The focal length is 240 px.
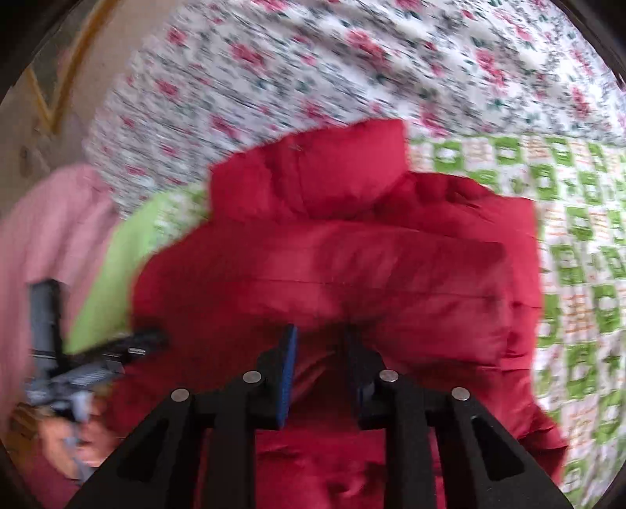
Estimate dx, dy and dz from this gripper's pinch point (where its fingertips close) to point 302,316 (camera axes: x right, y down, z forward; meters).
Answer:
(-0.010, -0.008, 0.009)

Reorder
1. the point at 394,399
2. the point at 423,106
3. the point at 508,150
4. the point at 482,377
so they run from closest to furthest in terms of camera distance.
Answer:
the point at 394,399, the point at 482,377, the point at 508,150, the point at 423,106

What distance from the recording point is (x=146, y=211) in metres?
0.436

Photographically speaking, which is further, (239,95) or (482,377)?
(239,95)

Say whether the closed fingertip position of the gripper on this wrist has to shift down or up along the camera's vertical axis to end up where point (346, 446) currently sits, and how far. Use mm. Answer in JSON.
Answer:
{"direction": "down", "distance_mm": 73}

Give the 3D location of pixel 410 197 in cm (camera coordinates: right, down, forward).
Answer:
(8.6, -6.5, 20.4)

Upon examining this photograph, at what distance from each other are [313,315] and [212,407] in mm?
81

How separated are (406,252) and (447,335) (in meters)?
0.050

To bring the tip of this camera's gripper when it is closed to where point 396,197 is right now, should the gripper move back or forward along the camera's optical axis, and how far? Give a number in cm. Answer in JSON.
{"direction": "forward", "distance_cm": 8.0}

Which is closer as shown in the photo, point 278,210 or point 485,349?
point 485,349

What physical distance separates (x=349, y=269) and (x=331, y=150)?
0.138 metres

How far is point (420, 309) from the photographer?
0.372ft

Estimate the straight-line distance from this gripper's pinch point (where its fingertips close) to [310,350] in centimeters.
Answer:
1.1

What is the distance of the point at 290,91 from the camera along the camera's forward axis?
0.794ft

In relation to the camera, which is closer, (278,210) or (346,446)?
(346,446)

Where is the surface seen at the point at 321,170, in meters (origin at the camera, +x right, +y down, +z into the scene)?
(0.004, -0.094, 0.218)

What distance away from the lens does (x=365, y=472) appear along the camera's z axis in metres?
0.104

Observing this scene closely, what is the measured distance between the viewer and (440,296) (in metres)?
0.110

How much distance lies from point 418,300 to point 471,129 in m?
0.257

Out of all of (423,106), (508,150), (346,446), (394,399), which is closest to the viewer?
(394,399)

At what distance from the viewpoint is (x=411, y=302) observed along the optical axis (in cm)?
11.6

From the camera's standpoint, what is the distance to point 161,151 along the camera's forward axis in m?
0.347

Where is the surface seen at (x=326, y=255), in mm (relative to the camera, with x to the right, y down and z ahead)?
(6, -7, 142)

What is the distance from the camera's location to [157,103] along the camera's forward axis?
25.8 cm

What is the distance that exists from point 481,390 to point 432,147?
0.260 meters

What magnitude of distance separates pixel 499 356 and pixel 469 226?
79mm

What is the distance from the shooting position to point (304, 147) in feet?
0.729
